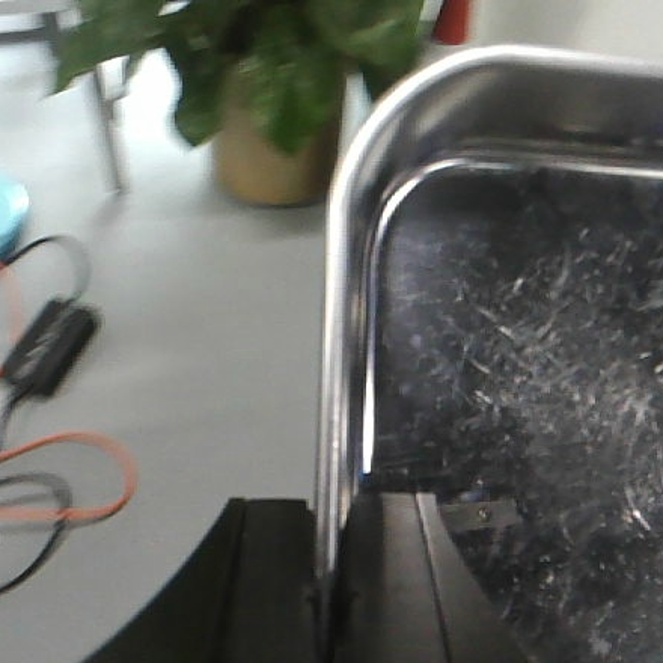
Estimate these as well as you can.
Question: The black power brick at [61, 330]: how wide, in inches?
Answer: About 3.9 inches

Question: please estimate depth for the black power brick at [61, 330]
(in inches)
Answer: About 51.6 inches

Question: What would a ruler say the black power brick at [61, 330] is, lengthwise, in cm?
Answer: About 18.2 centimeters

